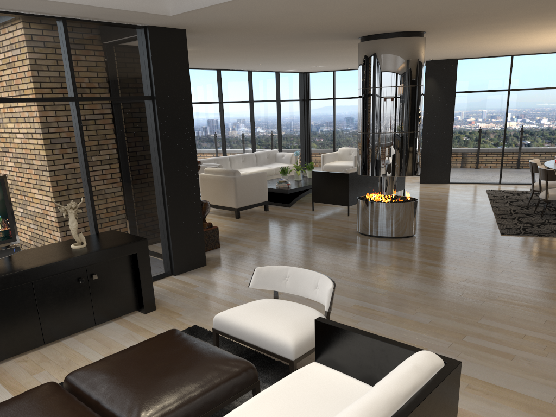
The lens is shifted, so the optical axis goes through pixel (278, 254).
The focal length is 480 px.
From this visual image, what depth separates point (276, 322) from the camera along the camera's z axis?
10.9 ft

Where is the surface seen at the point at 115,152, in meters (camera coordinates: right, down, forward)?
(-1.69, -1.06, 5.01)

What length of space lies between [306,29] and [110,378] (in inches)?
181

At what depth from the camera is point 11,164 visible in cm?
429

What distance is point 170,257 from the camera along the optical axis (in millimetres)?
5691

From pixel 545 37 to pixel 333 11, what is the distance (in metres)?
4.62

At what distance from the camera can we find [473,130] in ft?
35.5

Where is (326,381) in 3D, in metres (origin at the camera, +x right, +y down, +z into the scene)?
(0.25, 0.66, 2.49)

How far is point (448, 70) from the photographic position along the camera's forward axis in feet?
34.6

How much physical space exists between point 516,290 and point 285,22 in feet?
12.1

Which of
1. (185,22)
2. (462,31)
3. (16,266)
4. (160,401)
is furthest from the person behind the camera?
(462,31)

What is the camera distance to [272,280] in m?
3.81

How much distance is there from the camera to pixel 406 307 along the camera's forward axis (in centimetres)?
460

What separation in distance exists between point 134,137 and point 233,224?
10.5ft

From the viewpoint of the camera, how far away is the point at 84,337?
13.9 ft

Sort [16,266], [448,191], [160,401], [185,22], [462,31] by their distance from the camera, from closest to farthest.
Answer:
[160,401], [16,266], [185,22], [462,31], [448,191]

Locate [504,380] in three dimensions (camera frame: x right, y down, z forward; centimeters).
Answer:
(158, 88, 334)

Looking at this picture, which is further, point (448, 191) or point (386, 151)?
point (448, 191)

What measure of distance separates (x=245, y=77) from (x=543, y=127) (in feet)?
22.1

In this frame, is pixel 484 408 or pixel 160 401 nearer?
pixel 160 401

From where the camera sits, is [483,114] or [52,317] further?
[483,114]

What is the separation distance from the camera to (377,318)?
4.38 m

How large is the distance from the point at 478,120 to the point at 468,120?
0.20 meters
